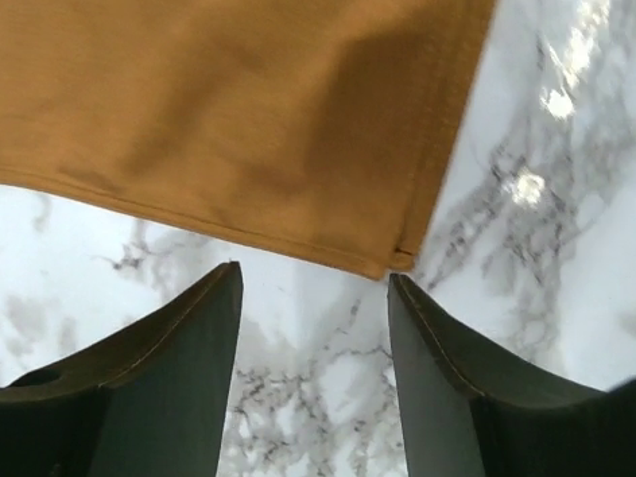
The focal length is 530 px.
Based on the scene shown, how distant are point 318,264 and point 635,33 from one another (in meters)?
0.129

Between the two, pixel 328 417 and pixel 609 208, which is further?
pixel 328 417

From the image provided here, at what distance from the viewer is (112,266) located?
23.5cm

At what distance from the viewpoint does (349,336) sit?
0.225 metres

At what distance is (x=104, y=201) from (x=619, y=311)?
204 millimetres

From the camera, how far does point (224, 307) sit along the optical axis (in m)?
0.131

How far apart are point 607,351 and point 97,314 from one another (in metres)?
0.222

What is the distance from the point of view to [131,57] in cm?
18.4

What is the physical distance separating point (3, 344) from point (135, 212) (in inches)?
5.09

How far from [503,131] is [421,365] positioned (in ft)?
0.344

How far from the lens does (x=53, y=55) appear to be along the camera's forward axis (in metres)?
0.191

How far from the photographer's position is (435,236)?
0.631ft

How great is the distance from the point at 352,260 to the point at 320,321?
0.036m

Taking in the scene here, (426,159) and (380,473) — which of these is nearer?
(426,159)

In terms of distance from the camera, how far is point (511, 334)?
0.206 m

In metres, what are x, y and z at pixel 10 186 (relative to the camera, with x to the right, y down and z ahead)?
(-0.131, -0.022, 0.226)

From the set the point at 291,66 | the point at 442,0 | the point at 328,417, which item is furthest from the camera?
the point at 328,417

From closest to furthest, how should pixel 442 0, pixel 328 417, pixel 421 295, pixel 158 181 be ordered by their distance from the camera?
1. pixel 421 295
2. pixel 442 0
3. pixel 158 181
4. pixel 328 417

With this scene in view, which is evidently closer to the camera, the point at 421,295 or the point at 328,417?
the point at 421,295

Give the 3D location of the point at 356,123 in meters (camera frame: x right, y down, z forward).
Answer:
(0.013, -0.039, 0.176)

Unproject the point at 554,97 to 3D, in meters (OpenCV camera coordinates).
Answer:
(0.073, -0.044, 0.160)

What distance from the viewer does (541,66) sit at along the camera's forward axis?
15.6 cm

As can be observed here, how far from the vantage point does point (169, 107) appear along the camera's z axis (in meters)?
0.189
